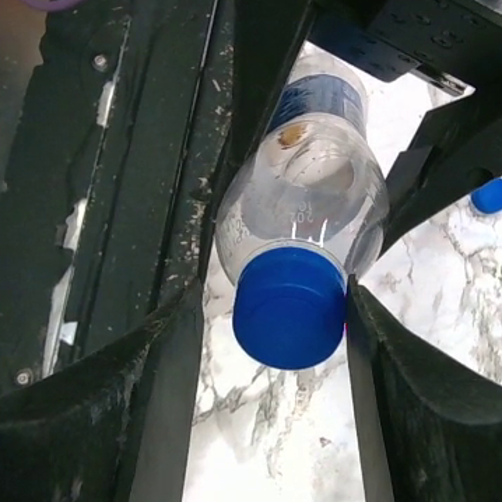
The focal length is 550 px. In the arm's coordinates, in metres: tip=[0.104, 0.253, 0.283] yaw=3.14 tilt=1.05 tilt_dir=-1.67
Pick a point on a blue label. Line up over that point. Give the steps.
Blue label: pixel (325, 92)
Going straight down, the gripper lands at: (273, 297)
Gap right in the image ~ 0.029 m
Gap up in the image ~ 0.085 m
Image right, in the arm's axes = (cos(yaw), sin(yaw)) = (cos(3.14), sin(3.14)) = (-1.000, 0.002)
Image up, in the arm's axes = (-sin(yaw), cos(yaw)) = (-0.002, -1.000)
Move = gap right * image right + gap up * image up = 0.029 * (-1.000, 0.002) + 0.085 * (-0.002, -1.000) = (-0.029, -0.085) m
Goal = tip + move = (0.104, 0.253) + (-0.029, -0.085) = (0.075, 0.168) m
Length of the move = sqrt((-0.029)**2 + (-0.085)**2) = 0.090 m
Lined up already (within 0.02 m)? 0.090 >= 0.02, so no
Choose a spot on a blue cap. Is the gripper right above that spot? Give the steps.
Blue cap: pixel (290, 291)
Going straight down, the gripper lands at: (273, 297)
Gap right in the image ~ 0.003 m
Gap up in the image ~ 0.001 m
Image right, in the arm's axes = (cos(yaw), sin(yaw)) = (cos(3.14), sin(3.14)) = (-1.000, 0.002)
Image up, in the arm's axes = (-sin(yaw), cos(yaw)) = (-0.002, -1.000)
Move = gap right * image right + gap up * image up = 0.003 * (-1.000, 0.002) + 0.001 * (-0.002, -1.000) = (-0.003, -0.001) m
Goal = tip + move = (0.104, 0.253) + (-0.003, -0.001) = (0.101, 0.252) m
Length of the move = sqrt((-0.003)**2 + (-0.001)**2) = 0.003 m
Lined up (within 0.02 m)? 0.003 < 0.02, so yes
